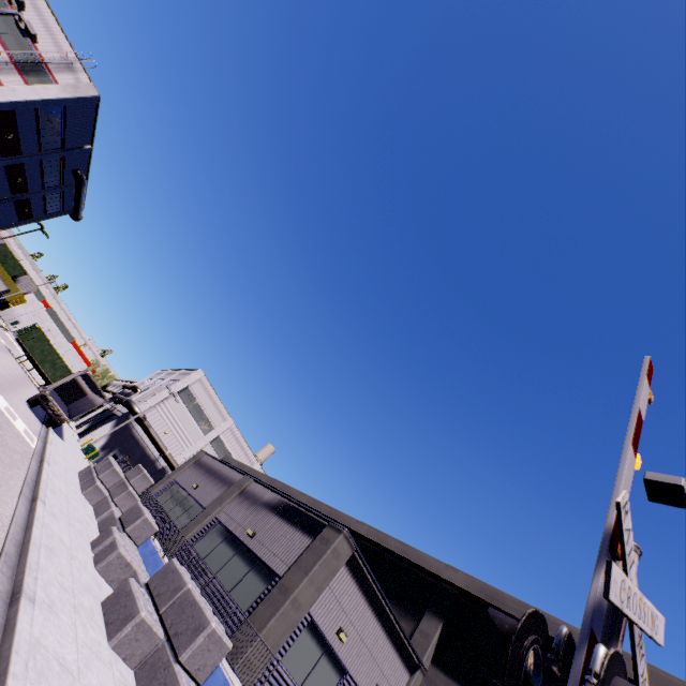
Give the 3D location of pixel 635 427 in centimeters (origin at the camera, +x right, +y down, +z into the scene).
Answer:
(324, 93, 381)

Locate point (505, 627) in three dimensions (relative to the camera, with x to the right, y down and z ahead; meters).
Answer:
(1.21, 2.12, 2.56)

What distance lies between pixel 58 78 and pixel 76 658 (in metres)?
35.7

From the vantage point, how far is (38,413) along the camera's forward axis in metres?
26.2

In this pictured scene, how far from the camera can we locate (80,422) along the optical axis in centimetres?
4922

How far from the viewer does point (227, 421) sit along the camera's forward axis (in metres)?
47.7

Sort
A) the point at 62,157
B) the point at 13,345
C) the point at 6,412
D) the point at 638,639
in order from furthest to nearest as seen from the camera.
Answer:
the point at 13,345, the point at 62,157, the point at 6,412, the point at 638,639

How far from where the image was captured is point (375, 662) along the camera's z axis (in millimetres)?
13477

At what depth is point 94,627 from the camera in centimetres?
791

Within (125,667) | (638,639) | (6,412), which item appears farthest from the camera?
(6,412)

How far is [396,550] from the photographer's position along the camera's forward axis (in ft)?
65.0

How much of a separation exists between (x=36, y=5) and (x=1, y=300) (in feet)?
208

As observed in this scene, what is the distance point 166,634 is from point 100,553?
4715 mm

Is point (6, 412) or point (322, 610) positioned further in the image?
point (6, 412)

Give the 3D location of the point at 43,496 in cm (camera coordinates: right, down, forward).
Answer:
(-972, 499, 1112)

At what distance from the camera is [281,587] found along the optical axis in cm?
1162

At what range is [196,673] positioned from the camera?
320 inches

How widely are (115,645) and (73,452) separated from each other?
24.2m

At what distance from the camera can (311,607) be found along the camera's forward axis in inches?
456

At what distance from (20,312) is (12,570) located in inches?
3803

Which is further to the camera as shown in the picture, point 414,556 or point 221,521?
point 414,556

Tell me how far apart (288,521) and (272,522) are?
2.94 ft

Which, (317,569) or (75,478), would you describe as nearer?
(317,569)
